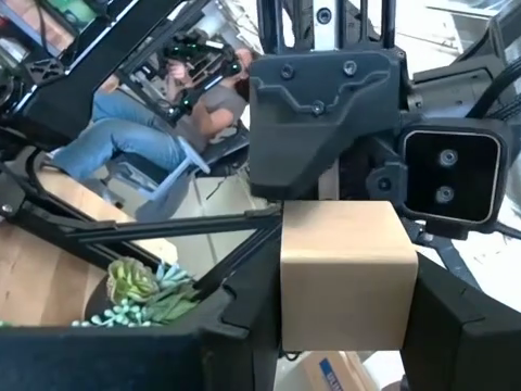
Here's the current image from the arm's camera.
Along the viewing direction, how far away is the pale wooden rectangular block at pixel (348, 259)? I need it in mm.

Roughly 85 mm from the viewpoint.

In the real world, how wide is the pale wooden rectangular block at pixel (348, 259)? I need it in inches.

Approximately 1.3 in.

